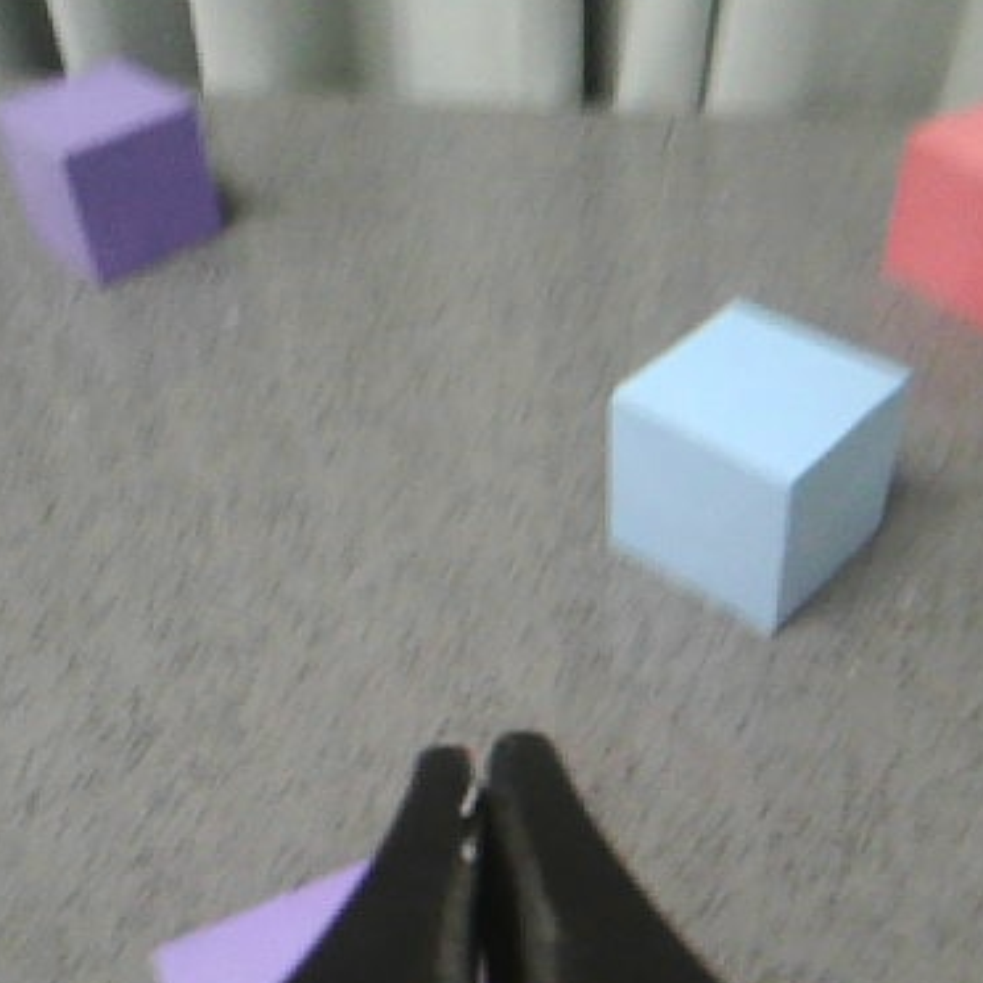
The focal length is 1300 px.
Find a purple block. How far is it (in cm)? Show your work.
Pixel: (107, 157)
Edge pixels: (81, 75), (145, 265)
Span in the image = √((145 - 81)² + (265 - 75)²) = 200 px
Physical span ≈ 8.1 cm
Distance from the camera = focal length × physical span / span in the image = 1300 × 8.1 / 200 = 52.6 cm
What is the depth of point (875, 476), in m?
0.379
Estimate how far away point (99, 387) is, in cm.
47.5
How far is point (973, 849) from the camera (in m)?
0.320
